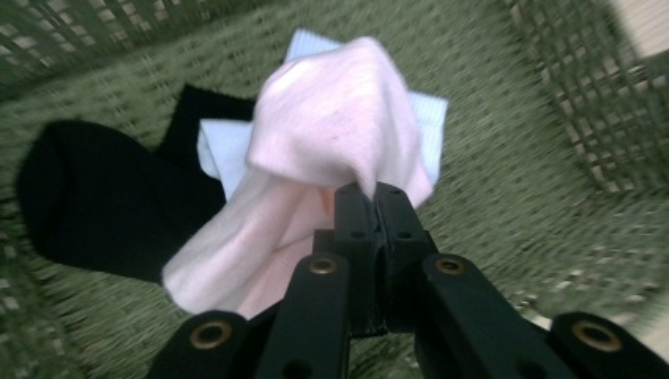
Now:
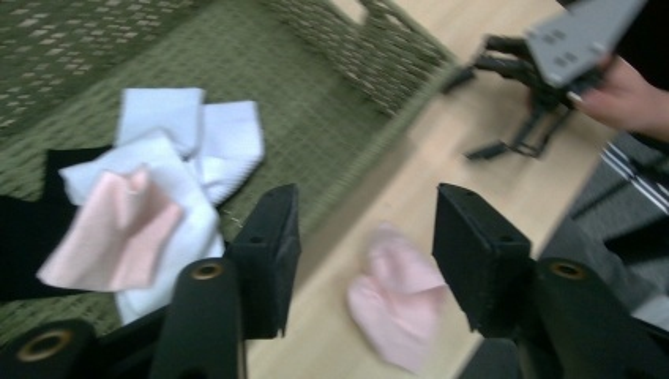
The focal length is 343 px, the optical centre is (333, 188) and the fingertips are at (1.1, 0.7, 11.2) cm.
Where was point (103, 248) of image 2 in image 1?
[254, 270]
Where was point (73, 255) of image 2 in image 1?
[222, 277]
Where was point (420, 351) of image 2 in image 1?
out of view
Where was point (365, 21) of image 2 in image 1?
[658, 53]
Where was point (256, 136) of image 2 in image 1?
[437, 148]
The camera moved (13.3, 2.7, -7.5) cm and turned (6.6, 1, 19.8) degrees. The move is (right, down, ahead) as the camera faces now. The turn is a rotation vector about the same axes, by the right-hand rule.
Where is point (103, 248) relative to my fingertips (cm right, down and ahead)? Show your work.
Match in image 1: (254, 270)
Lens distortion: small
Without the rotation = (254, 270) rotated by (-6.6, -1, -19.8) degrees = (285, 337)
Disparity in x = 285 − 103 = 182 px
Pixels from centre = 285 − 333 = -48 px
Depth = (focal length × move right − pixels from centre × move ahead) ÷ disparity = (343 × 13.3 − (-48) × (-7.5)) ÷ 182 = (4561.9 − 360) ÷ 182 = 4201.9 ÷ 182 = 23.1 cm
Right of the camera ≈ -15.7 cm
Down from the camera ≈ 4.1 cm
From the fingertips = (right, down, depth) − fingertips = (-15.7, 4.1, 23.1) − (1.1, 0.7, 11.2) = (-16.8, 3.4, 11.9) cm
Between the fingers? no
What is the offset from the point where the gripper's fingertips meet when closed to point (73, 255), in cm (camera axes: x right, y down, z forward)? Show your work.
Match in image 1: (222, 277)
Lens distortion: small
Without the rotation = (222, 277) rotated by (-6.6, -1, -19.8) degrees = (256, 356)
Disparity in x = 256 − 73 = 183 px
Pixels from centre = 256 − 333 = -77 px
Depth = (focal length × move right − pixels from centre × move ahead) ÷ disparity = (343 × 13.3 − (-77) × (-7.5)) ÷ 183 = (4561.9 − 577.5) ÷ 183 = 3984.4 ÷ 183 = 21.8 cm
Right of the camera ≈ -16.7 cm
Down from the camera ≈ 4.2 cm
From the fingertips = (right, down, depth) − fingertips = (-16.7, 4.2, 21.8) − (1.1, 0.7, 11.2) = (-17.8, 3.5, 10.6) cm
Between the fingers? no
